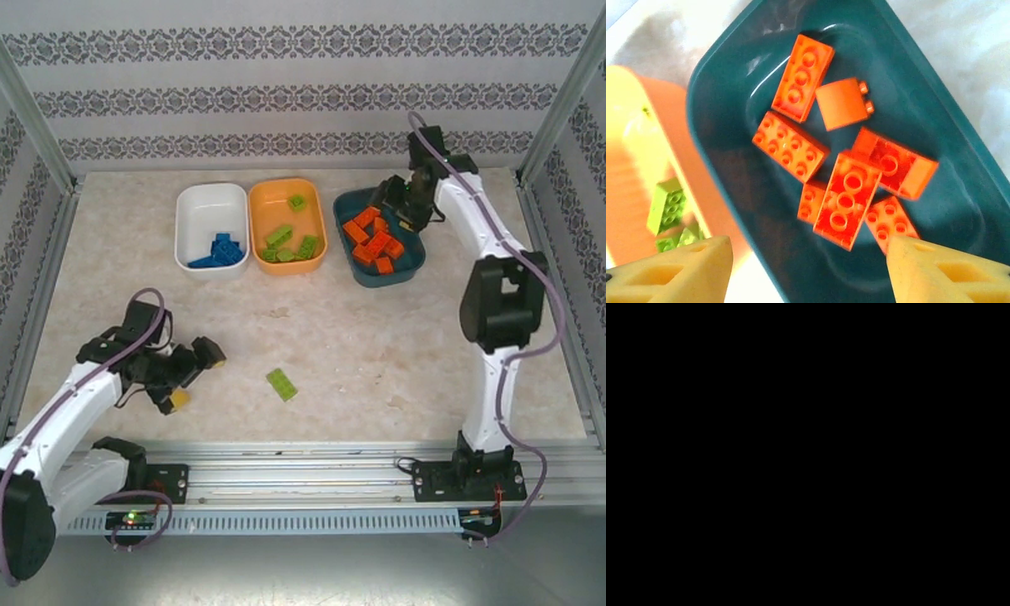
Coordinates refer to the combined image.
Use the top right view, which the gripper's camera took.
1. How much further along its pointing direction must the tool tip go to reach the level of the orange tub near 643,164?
21.6 cm along the approach axis.
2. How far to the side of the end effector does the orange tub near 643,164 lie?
Best guess: 21.4 cm left.
